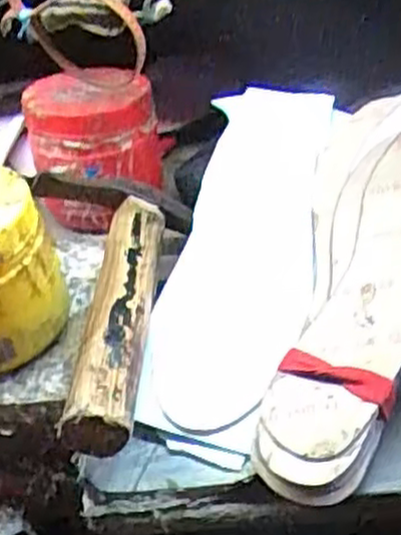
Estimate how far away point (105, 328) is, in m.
0.446
